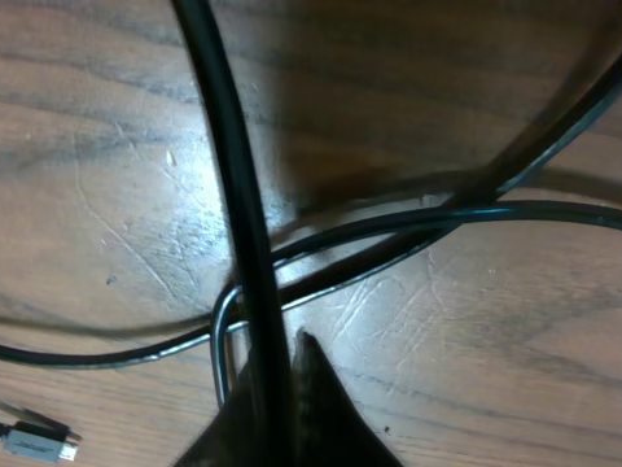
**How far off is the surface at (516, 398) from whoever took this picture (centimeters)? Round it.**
13 cm

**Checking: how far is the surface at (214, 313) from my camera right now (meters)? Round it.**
0.12 m

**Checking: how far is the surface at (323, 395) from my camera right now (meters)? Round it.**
0.07 m

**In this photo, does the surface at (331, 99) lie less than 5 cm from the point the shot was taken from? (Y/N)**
N

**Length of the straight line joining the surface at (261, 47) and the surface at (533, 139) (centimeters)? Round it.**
6 cm

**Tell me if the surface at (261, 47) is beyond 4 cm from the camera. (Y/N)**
Y

